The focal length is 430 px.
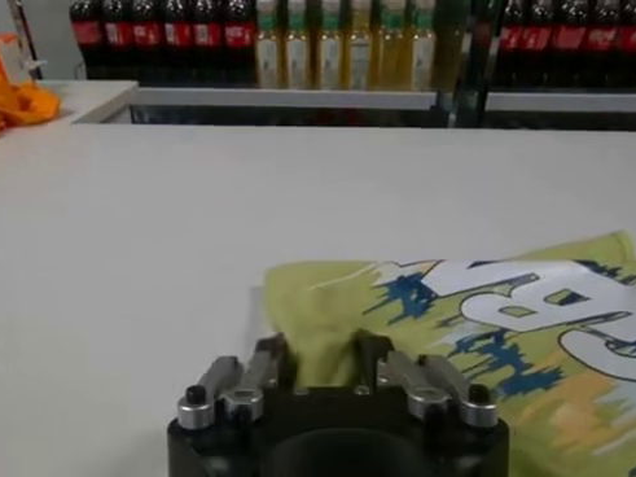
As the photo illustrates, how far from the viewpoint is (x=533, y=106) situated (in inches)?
41.43

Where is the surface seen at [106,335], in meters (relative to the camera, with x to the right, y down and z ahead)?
(-0.125, 0.057, 0.245)

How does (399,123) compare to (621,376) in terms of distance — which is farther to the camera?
(399,123)

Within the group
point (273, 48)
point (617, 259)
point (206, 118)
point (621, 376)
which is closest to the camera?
point (621, 376)

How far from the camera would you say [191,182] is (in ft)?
1.385

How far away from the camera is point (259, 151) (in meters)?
0.496

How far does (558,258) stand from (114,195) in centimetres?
37.7

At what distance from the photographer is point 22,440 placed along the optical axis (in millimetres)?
188

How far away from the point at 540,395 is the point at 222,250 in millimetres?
225

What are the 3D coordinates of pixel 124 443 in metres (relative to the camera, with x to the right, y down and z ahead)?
(-0.089, 0.094, 0.189)

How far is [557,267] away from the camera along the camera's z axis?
0.938 ft

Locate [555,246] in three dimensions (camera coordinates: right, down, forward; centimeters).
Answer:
(17.7, 0.6, 32.8)

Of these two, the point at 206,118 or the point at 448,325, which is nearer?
the point at 448,325

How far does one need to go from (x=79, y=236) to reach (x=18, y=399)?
0.514 ft

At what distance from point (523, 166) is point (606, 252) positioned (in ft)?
0.609

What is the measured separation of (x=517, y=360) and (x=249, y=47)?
0.949 m

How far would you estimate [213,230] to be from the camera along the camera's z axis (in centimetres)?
34.9

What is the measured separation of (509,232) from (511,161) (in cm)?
16.4

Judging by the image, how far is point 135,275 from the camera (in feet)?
0.962

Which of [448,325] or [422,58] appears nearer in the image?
[448,325]

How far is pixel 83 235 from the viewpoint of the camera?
0.334 metres

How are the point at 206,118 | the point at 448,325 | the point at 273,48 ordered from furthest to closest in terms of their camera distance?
the point at 206,118
the point at 273,48
the point at 448,325

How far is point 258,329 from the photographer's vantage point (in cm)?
25.5
